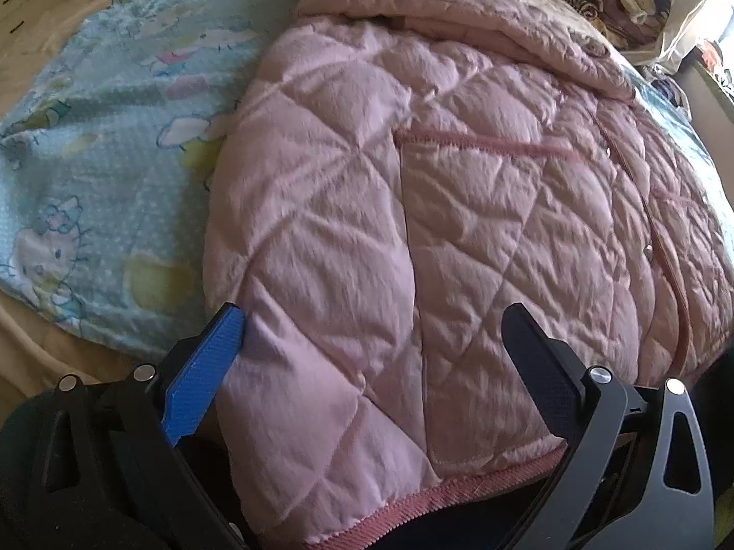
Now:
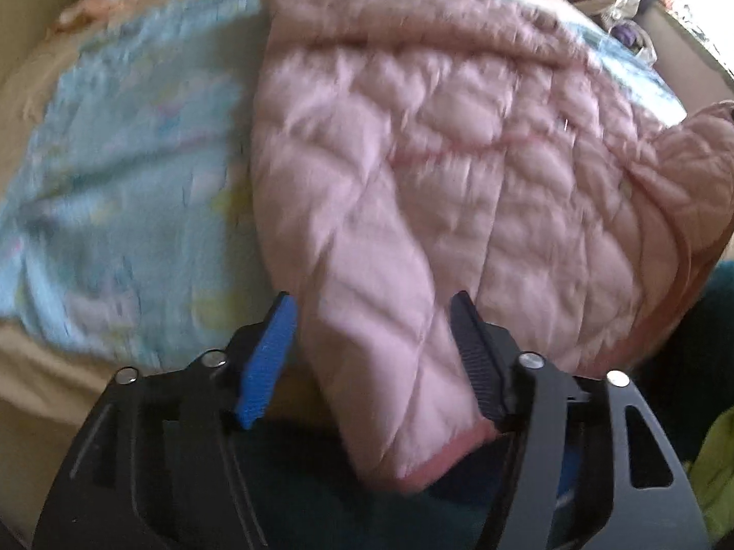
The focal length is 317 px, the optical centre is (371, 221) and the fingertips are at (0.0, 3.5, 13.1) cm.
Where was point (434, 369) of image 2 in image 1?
[378, 416]
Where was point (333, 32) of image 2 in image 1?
[369, 3]
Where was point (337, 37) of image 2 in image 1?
[372, 10]
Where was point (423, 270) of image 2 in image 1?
[407, 282]
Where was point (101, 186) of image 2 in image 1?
[85, 120]
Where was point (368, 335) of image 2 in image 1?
[294, 356]
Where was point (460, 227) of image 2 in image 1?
[475, 237]
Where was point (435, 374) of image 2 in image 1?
[379, 422]
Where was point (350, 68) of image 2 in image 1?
[378, 42]
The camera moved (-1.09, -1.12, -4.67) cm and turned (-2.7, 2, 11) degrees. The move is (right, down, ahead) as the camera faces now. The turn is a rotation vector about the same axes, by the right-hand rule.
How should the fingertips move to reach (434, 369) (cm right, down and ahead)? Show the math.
Same point in image 1: (378, 416)
Lens distortion: too large to triangulate
Depth by eye ≈ 14.9 cm
Right of the camera ≈ 3.2 cm
Down from the camera ≈ 7.7 cm
From the fingertips = (right, down, depth) − fingertips = (3.2, 7.7, 14.9) − (0.0, 3.5, 13.1) = (3.2, 4.2, 1.8) cm
Between the fingers? no
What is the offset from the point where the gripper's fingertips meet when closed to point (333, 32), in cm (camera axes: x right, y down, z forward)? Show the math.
Same point in image 1: (369, 3)
Lens distortion: too large to triangulate
Depth by eye ≈ 27.1 cm
Right of the camera ≈ -3.8 cm
Down from the camera ≈ -18.8 cm
From the fingertips = (right, down, depth) − fingertips = (-3.8, -18.8, 27.1) − (0.0, 3.5, 13.1) = (-3.8, -22.3, 14.0) cm
Between the fingers? no
